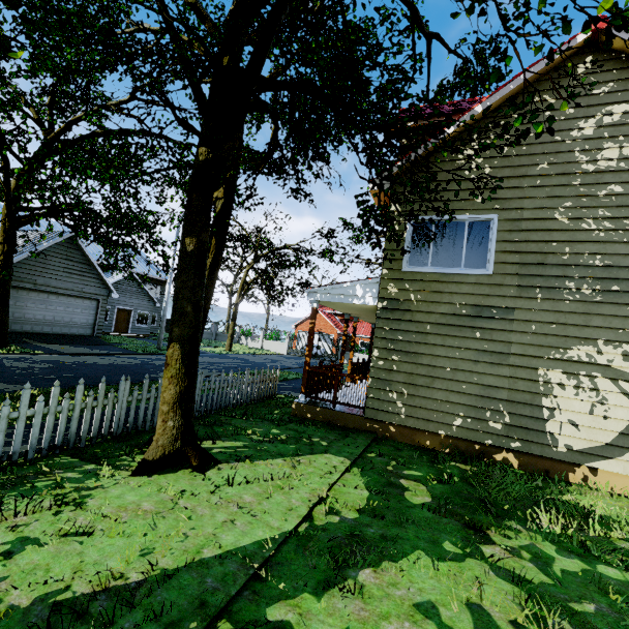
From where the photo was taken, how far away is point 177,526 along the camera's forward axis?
3.52 m

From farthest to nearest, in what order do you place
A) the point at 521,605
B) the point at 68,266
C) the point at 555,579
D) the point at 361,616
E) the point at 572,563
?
the point at 68,266, the point at 572,563, the point at 555,579, the point at 521,605, the point at 361,616

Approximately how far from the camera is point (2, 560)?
2.78m

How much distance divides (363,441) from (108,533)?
17.0ft

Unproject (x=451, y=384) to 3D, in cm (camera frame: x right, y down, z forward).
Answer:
(313, 160, 756)

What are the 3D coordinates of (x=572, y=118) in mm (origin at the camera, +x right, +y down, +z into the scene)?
(5645, -4279, 7231)

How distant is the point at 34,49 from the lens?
896cm

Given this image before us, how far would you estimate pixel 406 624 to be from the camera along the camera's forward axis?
106 inches

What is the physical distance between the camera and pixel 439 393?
25.1 ft

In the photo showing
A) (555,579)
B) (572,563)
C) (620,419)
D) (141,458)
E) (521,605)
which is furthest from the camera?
(620,419)

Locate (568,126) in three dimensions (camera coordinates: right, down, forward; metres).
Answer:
(5.55, -4.10, 7.23)

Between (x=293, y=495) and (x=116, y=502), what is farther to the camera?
(x=293, y=495)

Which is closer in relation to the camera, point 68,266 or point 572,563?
point 572,563

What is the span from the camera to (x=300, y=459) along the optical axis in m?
5.68

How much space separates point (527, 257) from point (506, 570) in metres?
6.06

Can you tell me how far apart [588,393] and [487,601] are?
537 centimetres

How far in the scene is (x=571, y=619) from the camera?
2.98 metres

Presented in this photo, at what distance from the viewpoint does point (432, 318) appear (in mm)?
7866

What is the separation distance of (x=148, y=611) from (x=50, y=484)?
103 inches

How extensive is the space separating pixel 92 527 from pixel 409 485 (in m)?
4.35

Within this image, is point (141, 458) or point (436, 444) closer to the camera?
point (141, 458)

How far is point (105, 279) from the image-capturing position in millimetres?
21668

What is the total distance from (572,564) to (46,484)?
249 inches
